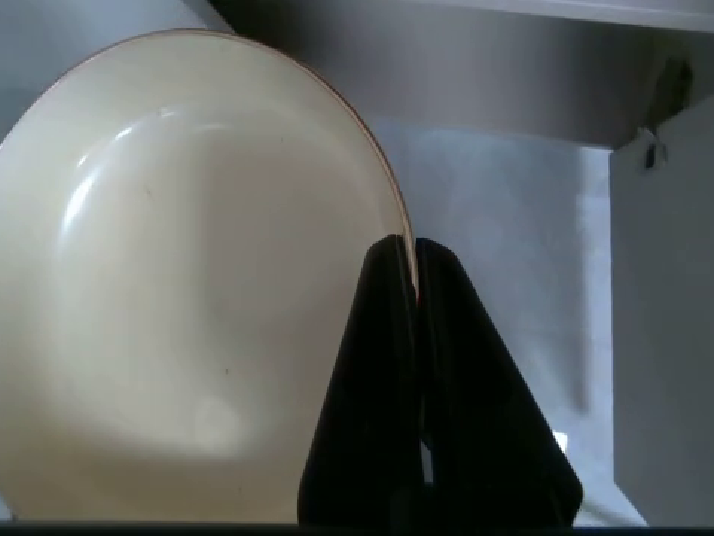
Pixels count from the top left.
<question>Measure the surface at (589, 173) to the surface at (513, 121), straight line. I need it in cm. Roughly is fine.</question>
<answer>16</answer>
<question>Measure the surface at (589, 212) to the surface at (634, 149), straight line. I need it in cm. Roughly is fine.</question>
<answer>18</answer>
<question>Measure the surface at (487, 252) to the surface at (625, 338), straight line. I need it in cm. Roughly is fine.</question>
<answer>23</answer>
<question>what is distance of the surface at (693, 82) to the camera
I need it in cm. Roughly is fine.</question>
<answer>42</answer>
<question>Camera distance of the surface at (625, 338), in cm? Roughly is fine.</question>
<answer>55</answer>
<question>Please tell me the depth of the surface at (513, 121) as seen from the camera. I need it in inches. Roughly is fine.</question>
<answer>24</answer>
